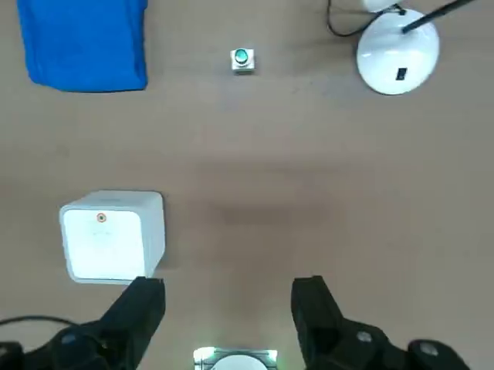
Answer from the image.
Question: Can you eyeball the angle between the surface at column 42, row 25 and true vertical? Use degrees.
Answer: 88

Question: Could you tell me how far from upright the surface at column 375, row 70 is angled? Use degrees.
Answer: 77

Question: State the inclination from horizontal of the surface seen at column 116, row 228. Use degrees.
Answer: 1

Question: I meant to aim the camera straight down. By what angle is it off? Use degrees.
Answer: 15

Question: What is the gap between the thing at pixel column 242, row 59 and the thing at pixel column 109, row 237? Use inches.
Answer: 11

